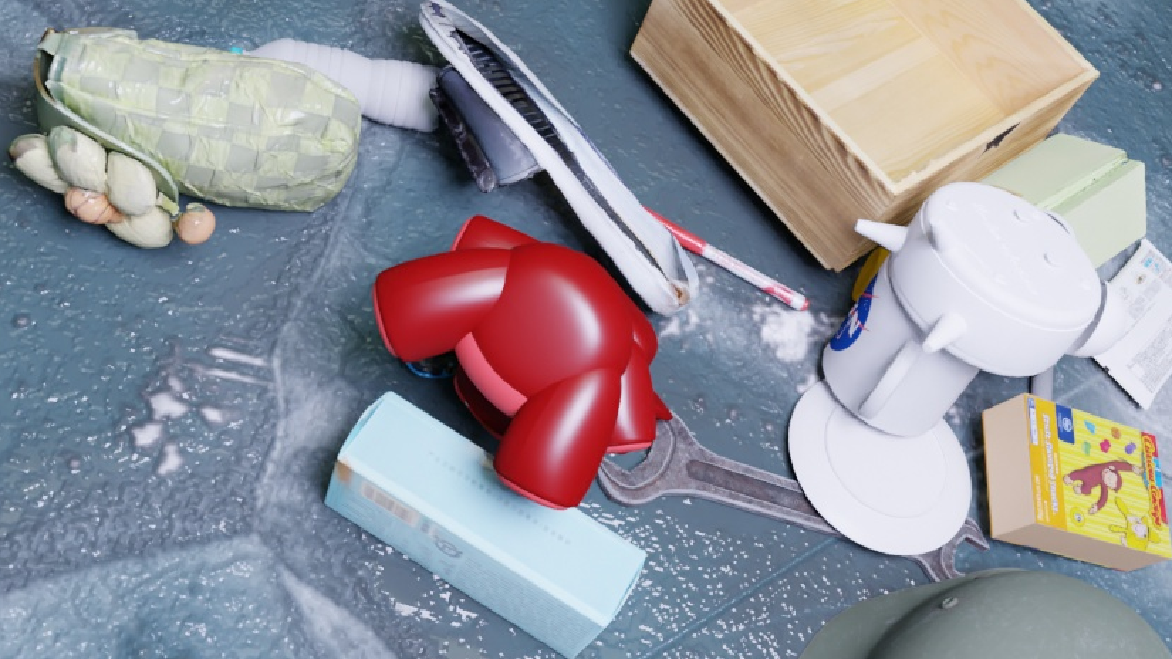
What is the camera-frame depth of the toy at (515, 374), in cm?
73.4
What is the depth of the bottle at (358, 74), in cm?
85.3
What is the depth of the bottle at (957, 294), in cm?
93.4
